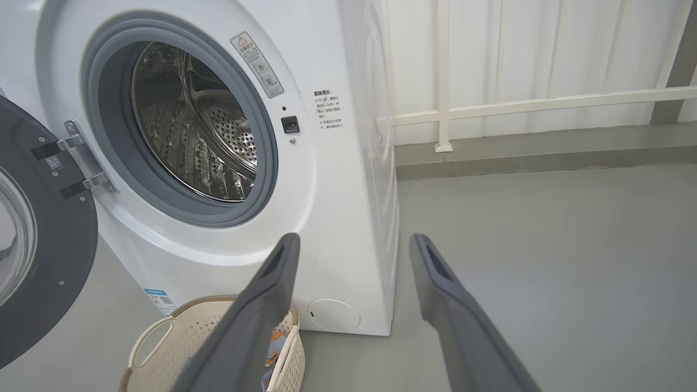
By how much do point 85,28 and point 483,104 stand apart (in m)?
1.131

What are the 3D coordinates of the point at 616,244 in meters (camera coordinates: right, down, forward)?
(0.653, 0.118, 0.670)

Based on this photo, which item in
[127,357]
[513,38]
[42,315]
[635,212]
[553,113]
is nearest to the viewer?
[42,315]

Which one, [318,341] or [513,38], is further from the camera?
[513,38]

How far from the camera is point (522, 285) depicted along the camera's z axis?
621 mm

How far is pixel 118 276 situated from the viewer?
0.922 metres

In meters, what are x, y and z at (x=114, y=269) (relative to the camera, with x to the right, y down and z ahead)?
(-0.830, 0.260, 0.963)

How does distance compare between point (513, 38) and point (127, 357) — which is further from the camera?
point (513, 38)

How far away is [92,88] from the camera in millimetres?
402

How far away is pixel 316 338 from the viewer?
1.944 ft

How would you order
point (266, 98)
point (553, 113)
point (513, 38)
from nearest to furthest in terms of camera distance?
point (266, 98)
point (513, 38)
point (553, 113)

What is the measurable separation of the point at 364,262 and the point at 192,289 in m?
0.395

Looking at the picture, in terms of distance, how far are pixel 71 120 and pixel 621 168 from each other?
4.890 ft

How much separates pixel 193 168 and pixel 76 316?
639mm

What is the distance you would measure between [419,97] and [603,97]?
0.624 meters

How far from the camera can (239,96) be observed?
35.9 centimetres

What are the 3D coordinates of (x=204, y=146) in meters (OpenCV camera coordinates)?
(-0.348, -0.119, 0.670)

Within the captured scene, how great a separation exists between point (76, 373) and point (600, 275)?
121.3cm

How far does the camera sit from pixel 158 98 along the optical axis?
0.573m

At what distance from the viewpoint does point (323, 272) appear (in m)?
0.484

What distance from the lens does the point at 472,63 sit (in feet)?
3.303

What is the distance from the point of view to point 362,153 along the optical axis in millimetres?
363

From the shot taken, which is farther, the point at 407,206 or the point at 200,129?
the point at 407,206
